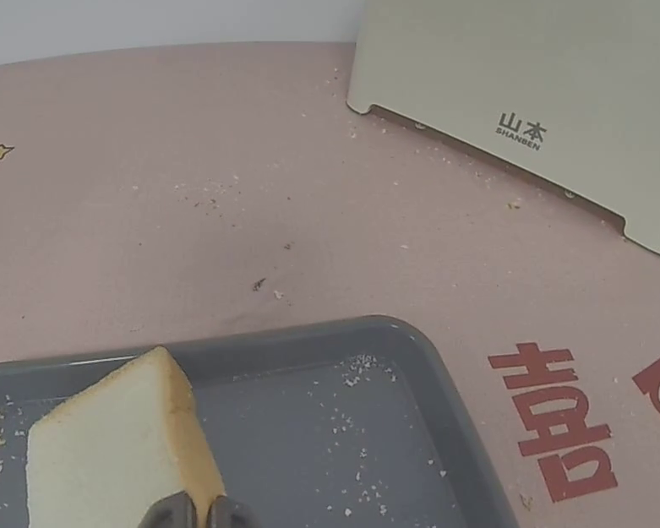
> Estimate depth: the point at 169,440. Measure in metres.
roughly 0.087 m
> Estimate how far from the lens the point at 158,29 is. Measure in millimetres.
roughly 346 mm
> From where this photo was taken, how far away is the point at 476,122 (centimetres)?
roughly 25.5 cm
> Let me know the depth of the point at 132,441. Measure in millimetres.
roughly 87 mm
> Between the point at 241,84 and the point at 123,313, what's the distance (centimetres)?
roughly 22.0 cm
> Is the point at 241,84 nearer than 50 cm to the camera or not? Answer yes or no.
yes
